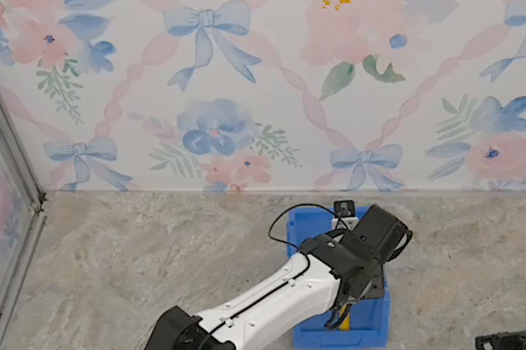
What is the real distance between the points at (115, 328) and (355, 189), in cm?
56.3
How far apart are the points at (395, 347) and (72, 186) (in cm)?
74.1
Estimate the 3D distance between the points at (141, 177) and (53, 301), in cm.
31.6
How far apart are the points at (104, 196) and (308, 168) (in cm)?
42.6
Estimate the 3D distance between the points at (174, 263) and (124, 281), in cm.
9.5
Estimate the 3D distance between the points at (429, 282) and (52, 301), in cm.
68.2
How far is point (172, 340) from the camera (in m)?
0.56
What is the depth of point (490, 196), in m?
1.24
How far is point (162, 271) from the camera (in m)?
1.10
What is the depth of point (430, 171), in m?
1.22
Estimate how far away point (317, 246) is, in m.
0.71
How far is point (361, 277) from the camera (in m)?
0.70
